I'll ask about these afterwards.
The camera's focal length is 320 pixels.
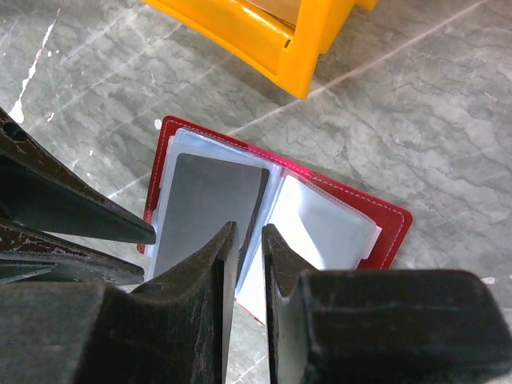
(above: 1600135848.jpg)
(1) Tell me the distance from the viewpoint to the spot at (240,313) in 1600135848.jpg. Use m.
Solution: around 0.218 m
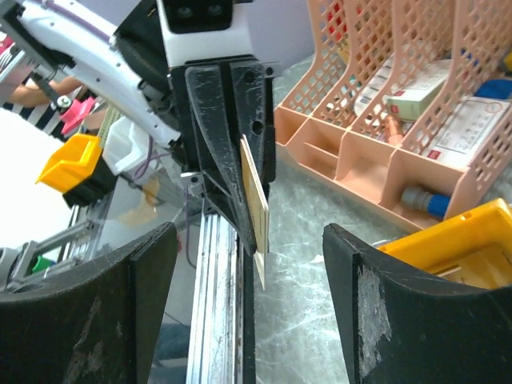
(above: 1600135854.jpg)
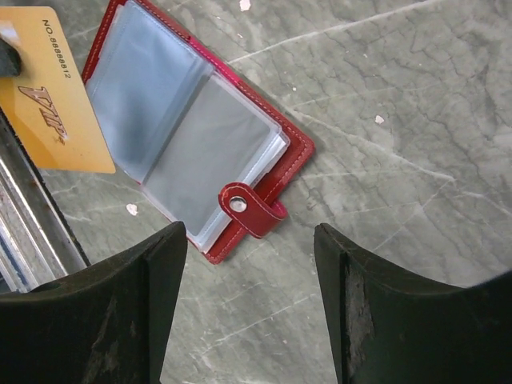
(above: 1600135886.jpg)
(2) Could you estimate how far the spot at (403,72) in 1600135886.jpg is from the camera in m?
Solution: around 0.152 m
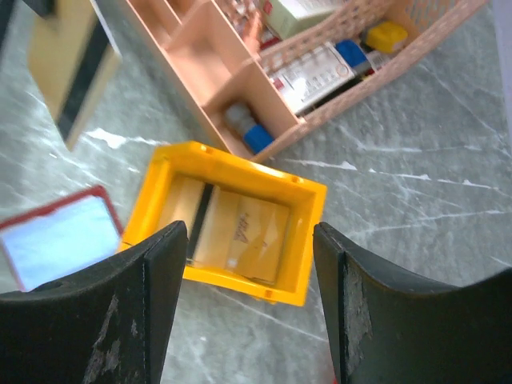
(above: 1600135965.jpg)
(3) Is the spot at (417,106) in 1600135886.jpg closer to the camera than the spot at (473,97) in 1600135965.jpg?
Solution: yep
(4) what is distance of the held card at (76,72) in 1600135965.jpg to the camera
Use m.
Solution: around 0.125 m
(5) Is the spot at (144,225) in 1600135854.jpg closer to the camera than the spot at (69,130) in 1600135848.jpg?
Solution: nope
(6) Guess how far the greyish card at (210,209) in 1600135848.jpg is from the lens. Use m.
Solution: around 0.178 m
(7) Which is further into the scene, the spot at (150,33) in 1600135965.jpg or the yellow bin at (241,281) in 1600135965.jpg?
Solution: the spot at (150,33) in 1600135965.jpg
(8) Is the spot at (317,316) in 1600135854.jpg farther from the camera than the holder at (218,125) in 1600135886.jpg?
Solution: yep
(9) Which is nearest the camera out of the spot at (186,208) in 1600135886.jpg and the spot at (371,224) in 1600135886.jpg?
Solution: the spot at (371,224) in 1600135886.jpg
